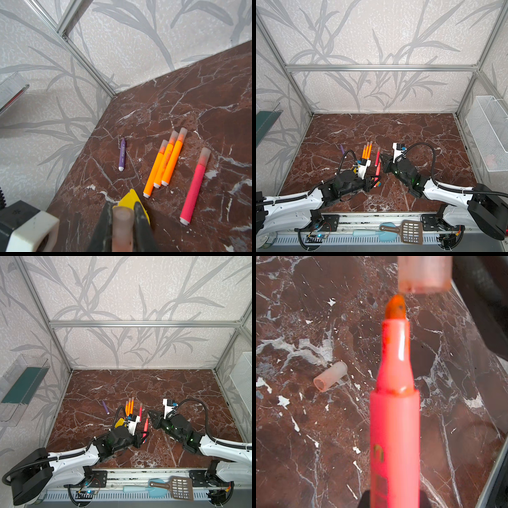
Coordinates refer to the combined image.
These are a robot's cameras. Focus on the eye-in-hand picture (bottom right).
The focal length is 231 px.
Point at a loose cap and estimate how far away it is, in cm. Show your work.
Position in the image: (330, 381)
Edges: (316, 387), (346, 365)
Apparent size = sqrt((346 - 316)^2 + (387 - 365)^2) = 37 px
Actual size: about 3.7 cm
Distance from the camera = focal length * actual size / apparent size = 231 * 3.7 / 37 = 23.1 cm
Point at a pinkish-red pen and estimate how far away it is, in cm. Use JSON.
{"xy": [394, 424], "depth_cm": 6.2}
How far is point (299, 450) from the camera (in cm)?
19.6
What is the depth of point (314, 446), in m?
0.205
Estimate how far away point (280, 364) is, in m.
0.218
